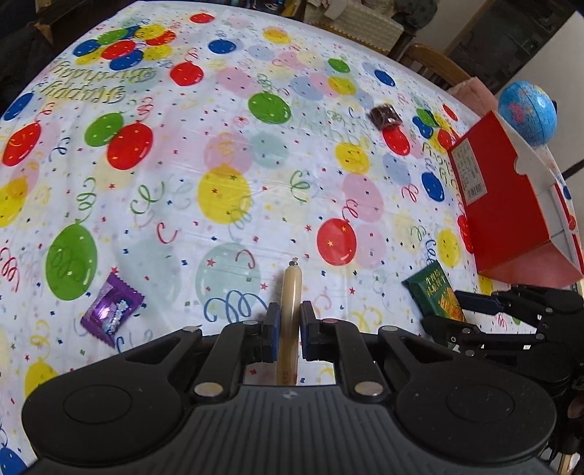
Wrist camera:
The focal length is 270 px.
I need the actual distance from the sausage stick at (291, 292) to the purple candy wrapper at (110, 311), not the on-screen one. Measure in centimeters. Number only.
11
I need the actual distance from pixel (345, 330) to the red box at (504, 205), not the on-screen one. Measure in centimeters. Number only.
29
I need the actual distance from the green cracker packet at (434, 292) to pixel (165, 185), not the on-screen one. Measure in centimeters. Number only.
24
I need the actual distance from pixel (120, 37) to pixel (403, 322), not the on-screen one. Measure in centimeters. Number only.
48
